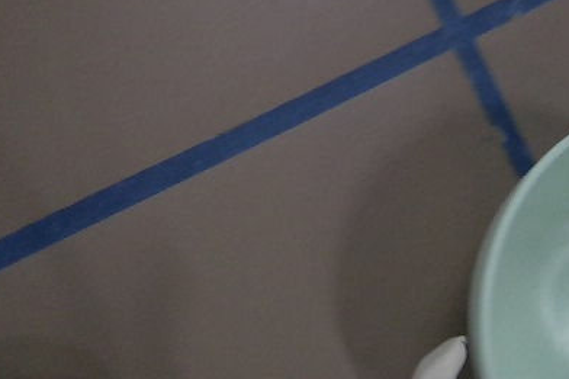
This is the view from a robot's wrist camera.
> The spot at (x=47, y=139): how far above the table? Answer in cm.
0.0
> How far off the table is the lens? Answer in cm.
26.2
